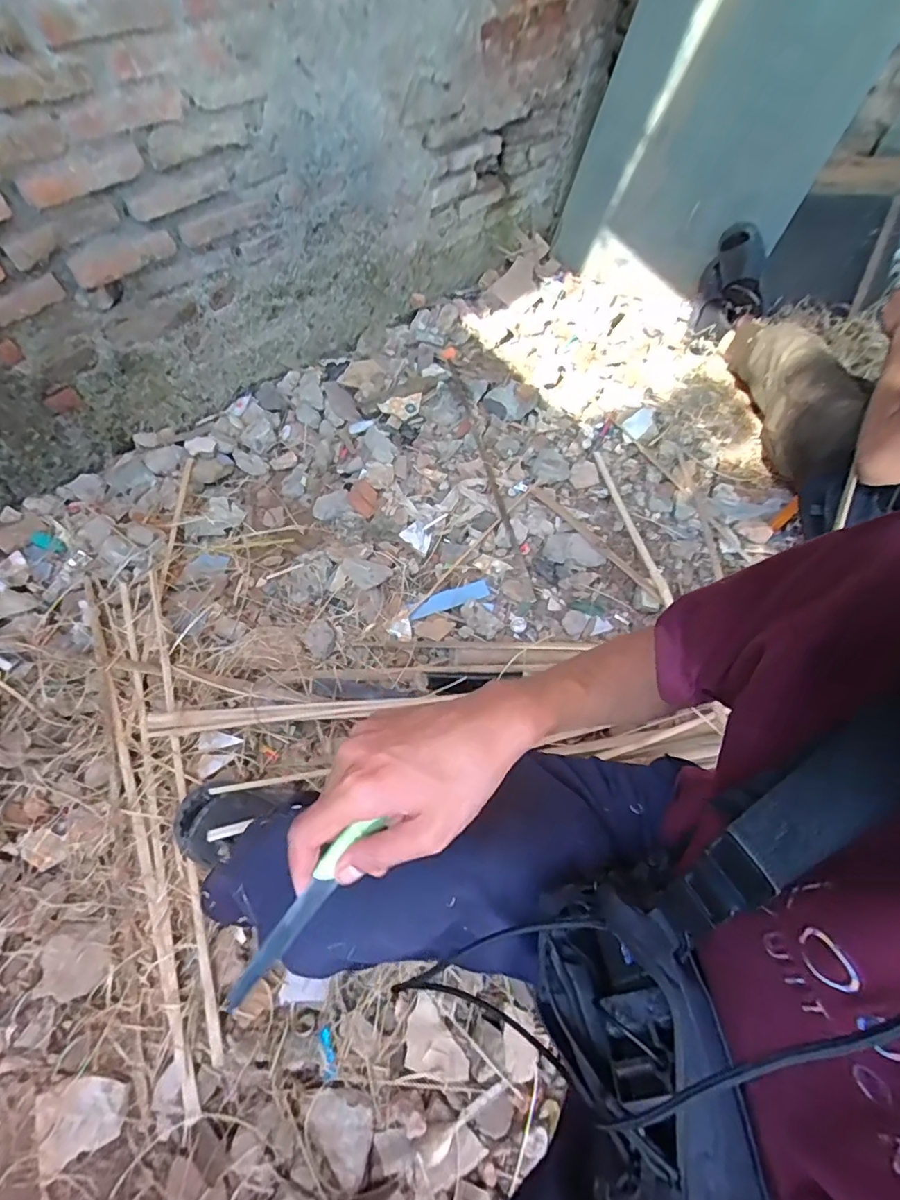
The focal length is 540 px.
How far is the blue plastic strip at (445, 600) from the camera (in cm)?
114.1
